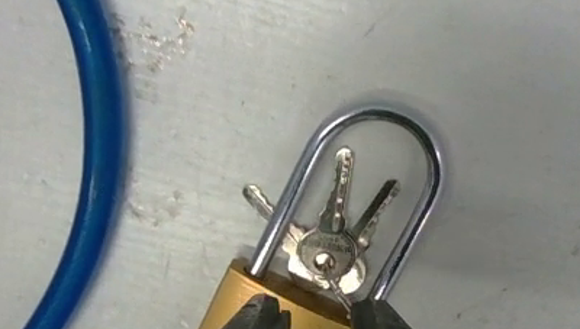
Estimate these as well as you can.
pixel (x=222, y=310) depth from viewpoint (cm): 20.7
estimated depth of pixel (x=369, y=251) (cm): 21.1
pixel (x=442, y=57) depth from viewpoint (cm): 19.6
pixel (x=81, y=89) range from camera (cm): 20.2
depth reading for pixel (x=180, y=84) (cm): 20.7
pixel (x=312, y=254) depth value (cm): 21.2
